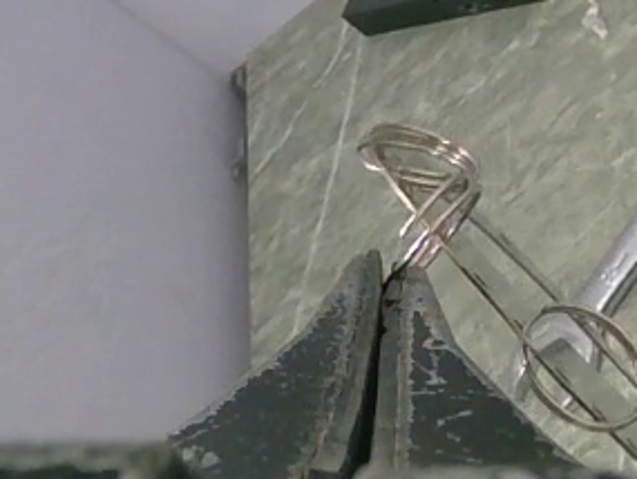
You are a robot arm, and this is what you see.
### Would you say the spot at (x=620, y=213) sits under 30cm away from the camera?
No.

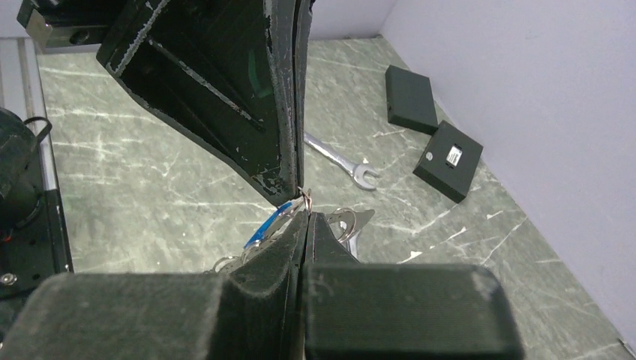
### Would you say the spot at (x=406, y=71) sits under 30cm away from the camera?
No.

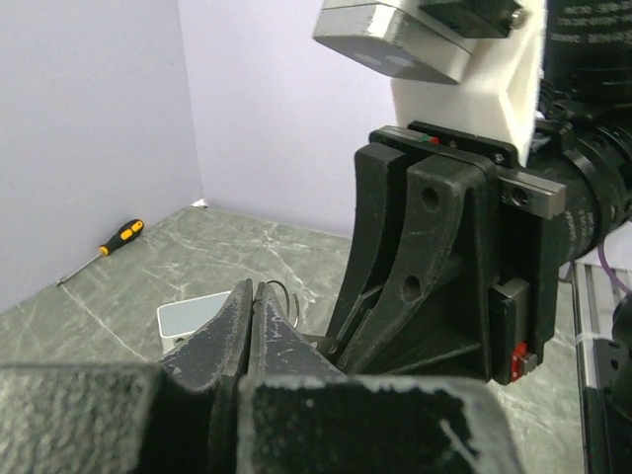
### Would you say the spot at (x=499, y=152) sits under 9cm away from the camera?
No.

